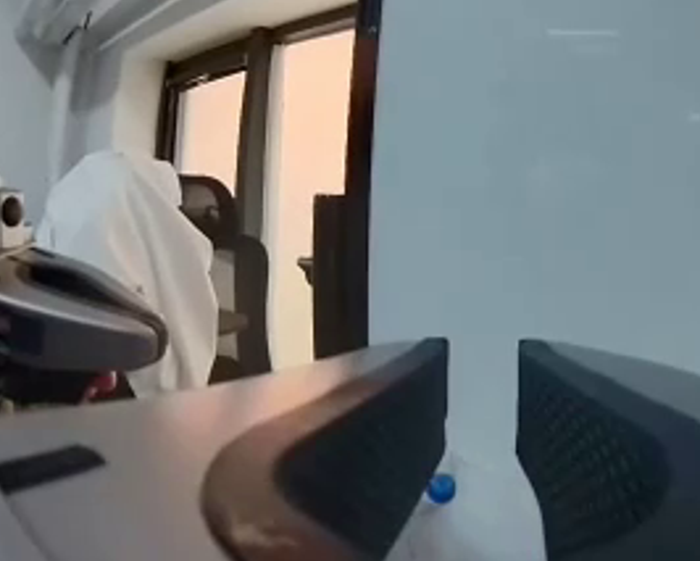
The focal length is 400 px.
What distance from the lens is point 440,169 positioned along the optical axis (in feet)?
0.784

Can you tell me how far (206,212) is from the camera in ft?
3.449

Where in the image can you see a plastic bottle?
(425,525)

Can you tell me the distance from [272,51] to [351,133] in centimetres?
157.5

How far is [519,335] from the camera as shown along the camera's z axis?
0.235m

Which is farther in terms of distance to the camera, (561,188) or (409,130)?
(409,130)

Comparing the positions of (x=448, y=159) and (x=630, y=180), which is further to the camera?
(x=448, y=159)

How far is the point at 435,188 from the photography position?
243 mm

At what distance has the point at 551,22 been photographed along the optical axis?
0.179 metres

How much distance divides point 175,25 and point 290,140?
2.458ft

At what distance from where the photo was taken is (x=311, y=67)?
1.452 meters

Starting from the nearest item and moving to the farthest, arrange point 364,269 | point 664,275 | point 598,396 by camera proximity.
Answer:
point 598,396 < point 664,275 < point 364,269

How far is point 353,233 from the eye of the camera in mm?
282

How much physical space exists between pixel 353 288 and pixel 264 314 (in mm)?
886

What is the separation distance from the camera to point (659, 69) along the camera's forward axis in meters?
0.152

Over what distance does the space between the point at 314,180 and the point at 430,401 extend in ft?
4.916

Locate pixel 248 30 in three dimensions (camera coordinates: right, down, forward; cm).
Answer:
(-50.0, -102.4, 154.3)

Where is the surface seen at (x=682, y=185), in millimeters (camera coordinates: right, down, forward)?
(179, -42, 163)
